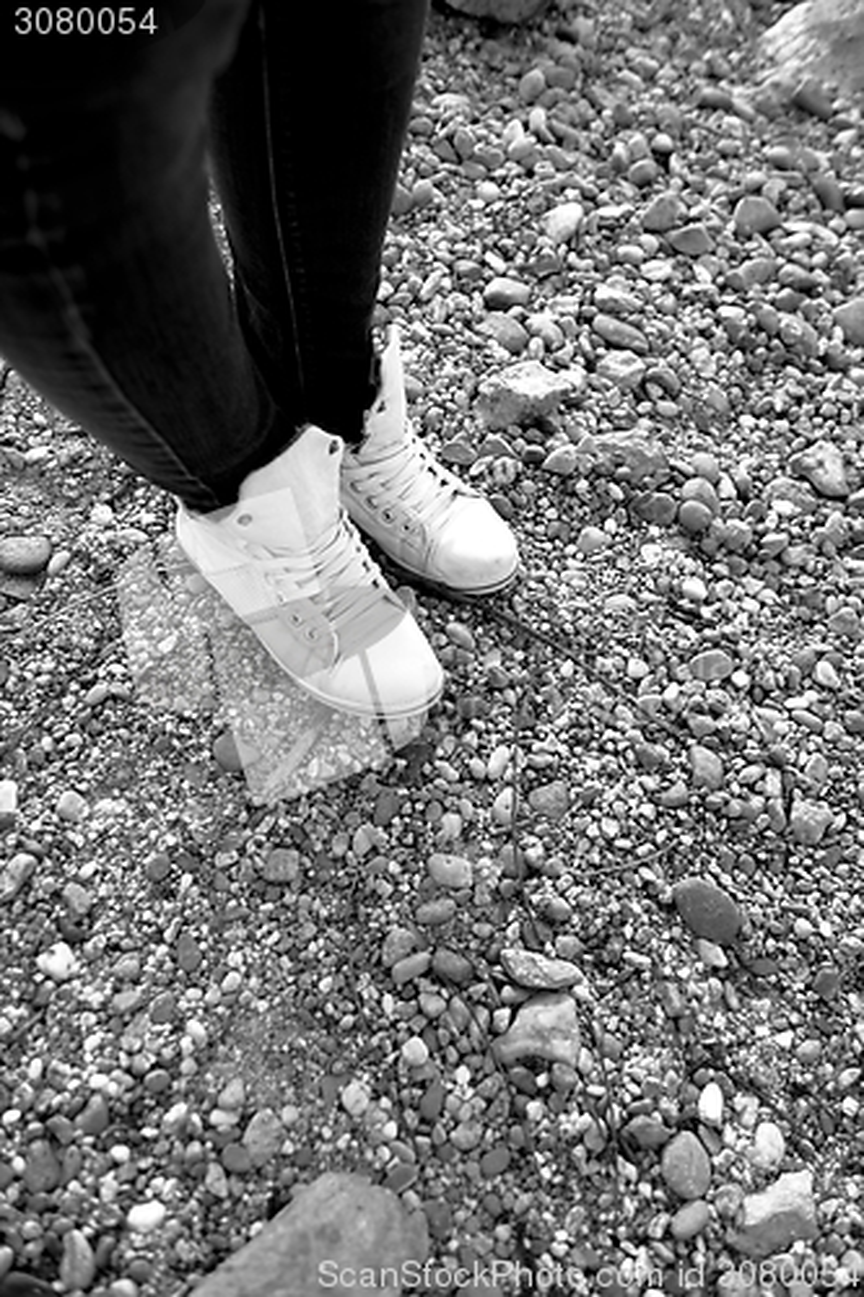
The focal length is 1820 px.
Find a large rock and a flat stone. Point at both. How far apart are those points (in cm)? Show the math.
Large rock: pixel (777, 1217), depth: about 133.7 cm
Flat stone: pixel (525, 392), depth: about 174.8 cm
Offset across the image: about 68.4 cm
Depth offset = 174.8 - 133.7 = 41.1 cm
Total distance = sqrt(offset across the image^2 + depth offset^2) = sqrt(68.4^2 + 41.1^2) = 79.8 cm
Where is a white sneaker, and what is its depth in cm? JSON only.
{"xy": [315, 584], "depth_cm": 144.2}
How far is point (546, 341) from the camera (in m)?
1.828
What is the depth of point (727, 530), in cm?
170.5
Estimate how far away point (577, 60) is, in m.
2.106
